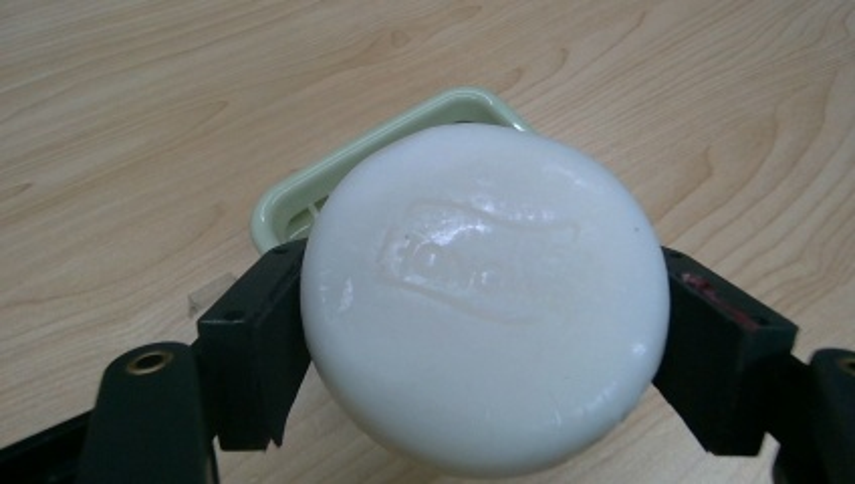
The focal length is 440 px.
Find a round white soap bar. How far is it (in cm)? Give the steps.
Pixel: (484, 283)
Edges: (303, 301), (668, 301)
Span in pixels = 668 - 303 = 365 px
True span ≈ 6.0 cm
Depth = focal length · true span / span in pixels = 440 · 6.0 / 365 = 7.2 cm
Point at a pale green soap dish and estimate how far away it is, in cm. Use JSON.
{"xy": [289, 206], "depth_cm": 17.5}
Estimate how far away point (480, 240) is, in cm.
7.2
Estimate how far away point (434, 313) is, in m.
0.069
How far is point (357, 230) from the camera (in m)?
0.075
